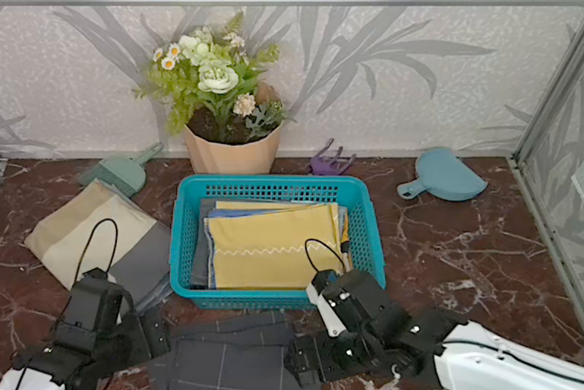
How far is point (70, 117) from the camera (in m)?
1.20
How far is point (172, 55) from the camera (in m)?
0.89
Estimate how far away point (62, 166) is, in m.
1.22
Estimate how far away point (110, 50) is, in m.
1.07
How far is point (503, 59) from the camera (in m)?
1.10
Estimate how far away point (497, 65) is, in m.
1.11
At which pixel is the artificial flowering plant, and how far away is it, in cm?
(207, 80), 91.3 cm
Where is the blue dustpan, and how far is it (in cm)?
(440, 172), 120.2 cm
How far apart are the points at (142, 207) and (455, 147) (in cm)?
72.3
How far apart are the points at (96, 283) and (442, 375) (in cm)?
41.6
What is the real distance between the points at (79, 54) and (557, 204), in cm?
102.4
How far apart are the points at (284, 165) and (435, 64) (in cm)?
36.5
